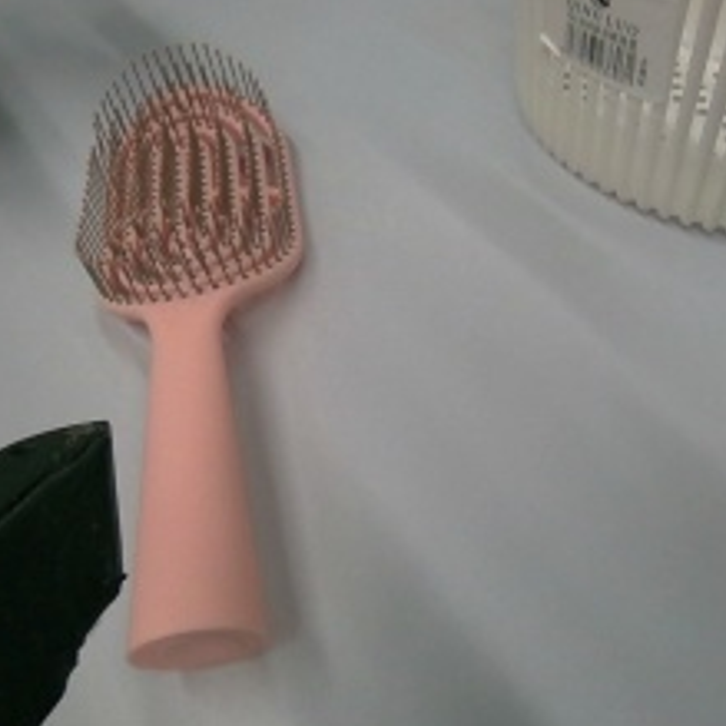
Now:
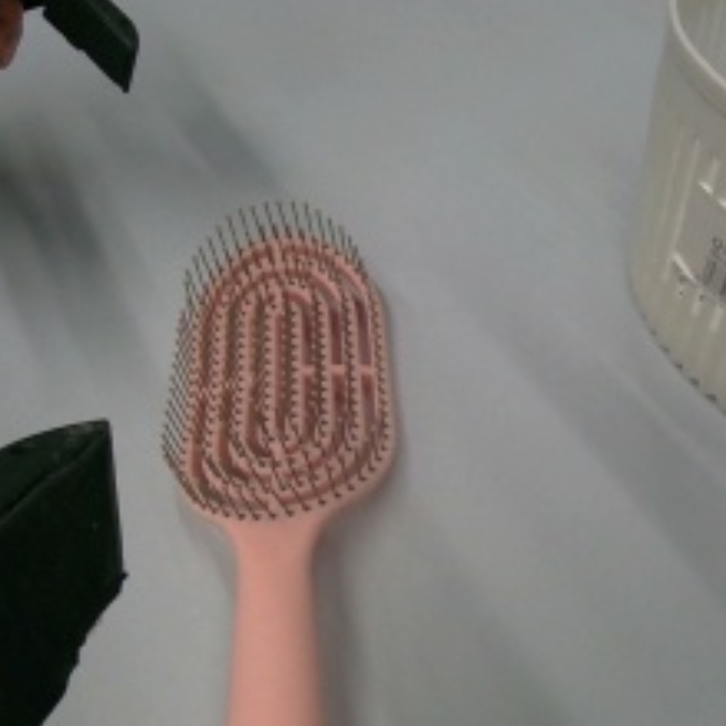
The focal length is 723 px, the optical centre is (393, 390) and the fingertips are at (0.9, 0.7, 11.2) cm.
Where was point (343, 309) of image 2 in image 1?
[248, 143]
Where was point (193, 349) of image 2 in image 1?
[107, 184]
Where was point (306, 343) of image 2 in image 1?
[213, 171]
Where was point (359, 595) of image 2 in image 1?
[272, 373]
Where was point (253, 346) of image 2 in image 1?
[164, 177]
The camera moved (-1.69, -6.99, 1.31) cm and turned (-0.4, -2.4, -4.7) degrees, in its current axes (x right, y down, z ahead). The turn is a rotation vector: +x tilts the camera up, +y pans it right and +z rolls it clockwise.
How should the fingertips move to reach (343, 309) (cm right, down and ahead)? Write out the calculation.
Match in image 1: (248, 143)
Lens distortion: small
Without the rotation = (248, 143) rotated by (0.4, 2.4, 4.7) degrees = (300, 129)
Disparity in y = 129 - 309 = -180 px
Pixels from centre = 129 - 390 = -261 px
Depth = (focal length × move down - pixels from centre × move ahead) / disparity = (723 × (-6.99) - (-261) × 1.31) / (-180) = (-5053.77 - (-341.91)) / (-180) = -4711.86 / (-180) = 26.2 cm
Right of the camera = (x - centre x) × depth / focal length = (343 - 393) × 26.2 / 723 = -1.8 cm
Down from the camera = (y - centre y) × depth / focal length = (309 - 390) × 26.2 / 723 = -2.9 cm
From the fingertips = (right, down, depth) - fingertips = (-1.8, -2.9, 26.2) - (0.9, 0.7, 11.2) = (-2.7, -3.6, 15.0) cm
If I closed now, would that point be between the fingertips? no
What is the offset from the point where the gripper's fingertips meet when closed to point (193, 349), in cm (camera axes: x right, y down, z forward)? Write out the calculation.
Match in image 1: (107, 184)
Lens distortion: small
Without the rotation = (107, 184) rotated by (0.4, 2.4, 4.7) degrees = (159, 160)
Disparity in y = 160 - 349 = -189 px
Pixels from centre = 160 - 390 = -230 px
Depth = (focal length × move down - pixels from centre × move ahead) / disparity = (723 × (-6.99) - (-230) × 1.31) / (-189) = (-5053.77 - (-301.3)) / (-189) = -4752.47 / (-189) = 25.1 cm
Right of the camera = (x - centre x) × depth / focal length = (193 - 393) × 25.1 / 723 = -6.9 cm
Down from the camera = (y - centre y) × depth / focal length = (349 - 390) × 25.1 / 723 = -1.4 cm
From the fingertips = (right, down, depth) - fingertips = (-6.9, -1.4, 25.1) - (0.9, 0.7, 11.2) = (-7.8, -2.1, 13.9) cm
If I closed now, would that point be between the fingertips? no
